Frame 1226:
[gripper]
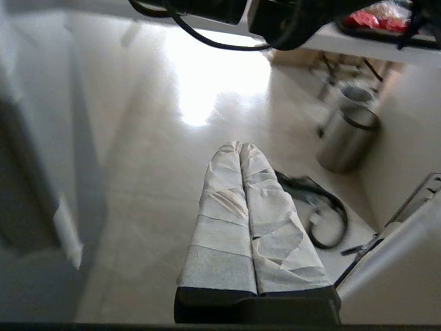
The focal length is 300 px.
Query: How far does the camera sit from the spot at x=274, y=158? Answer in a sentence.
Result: By my estimate, the spot at x=274, y=158 is 1.63 m from the camera.
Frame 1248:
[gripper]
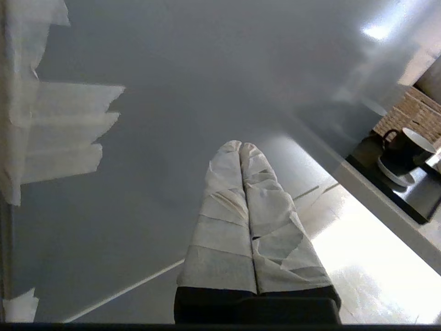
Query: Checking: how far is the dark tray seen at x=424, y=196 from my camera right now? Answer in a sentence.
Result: The distance from the camera to the dark tray seen at x=424, y=196 is 0.70 m.
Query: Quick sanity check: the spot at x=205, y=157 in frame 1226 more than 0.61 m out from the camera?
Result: Yes.
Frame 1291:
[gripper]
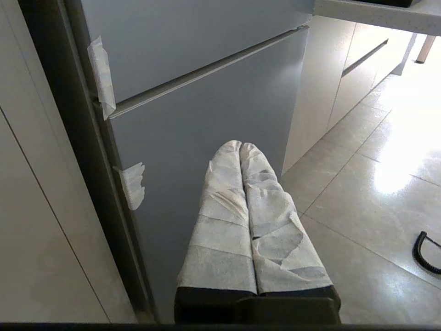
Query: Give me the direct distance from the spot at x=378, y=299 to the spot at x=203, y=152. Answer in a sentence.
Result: A straight line from the spot at x=378, y=299 to the spot at x=203, y=152 would be 0.80 m long.
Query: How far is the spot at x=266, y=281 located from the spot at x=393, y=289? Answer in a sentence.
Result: The spot at x=266, y=281 and the spot at x=393, y=289 sit about 1.17 m from each other.
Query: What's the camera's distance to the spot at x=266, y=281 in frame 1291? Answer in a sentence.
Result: The distance from the camera to the spot at x=266, y=281 in frame 1291 is 0.08 m.
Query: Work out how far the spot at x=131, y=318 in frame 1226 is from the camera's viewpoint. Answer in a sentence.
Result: The camera is separated from the spot at x=131, y=318 in frame 1226 by 0.95 m.
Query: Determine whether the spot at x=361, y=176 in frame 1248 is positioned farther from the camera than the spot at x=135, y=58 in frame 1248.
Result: Yes.
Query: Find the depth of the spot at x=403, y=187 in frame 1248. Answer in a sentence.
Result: The depth of the spot at x=403, y=187 in frame 1248 is 0.70 m.
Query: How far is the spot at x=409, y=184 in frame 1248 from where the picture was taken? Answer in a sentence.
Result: The camera sees the spot at x=409, y=184 in frame 1248 at a depth of 0.72 m.
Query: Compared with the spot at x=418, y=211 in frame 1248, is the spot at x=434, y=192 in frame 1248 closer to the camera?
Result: No.
